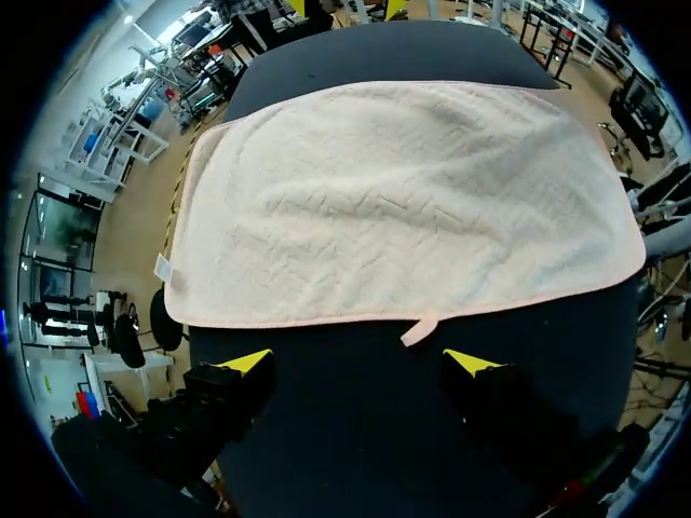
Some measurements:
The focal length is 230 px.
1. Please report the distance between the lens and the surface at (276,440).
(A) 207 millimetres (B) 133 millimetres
A
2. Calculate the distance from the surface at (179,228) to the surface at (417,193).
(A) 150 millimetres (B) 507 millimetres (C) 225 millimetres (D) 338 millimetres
D
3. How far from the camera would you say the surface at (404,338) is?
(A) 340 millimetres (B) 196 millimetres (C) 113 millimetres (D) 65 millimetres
B
